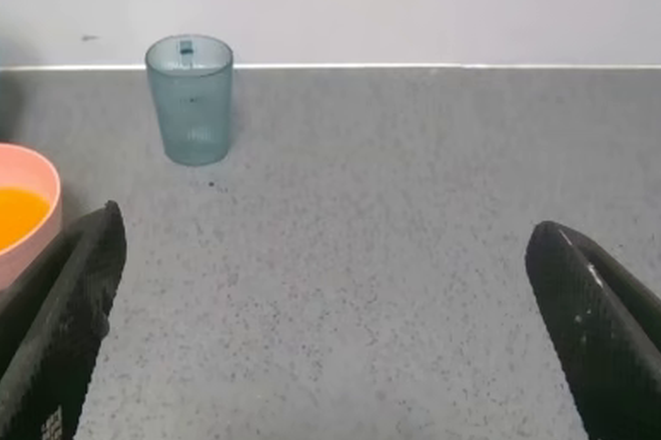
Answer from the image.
I'm curious, is the cup at (189,60) narrower than 20 cm? Yes
If the camera stays put, does the cup at (189,60) need to go right or left to end up horizontally centred? right
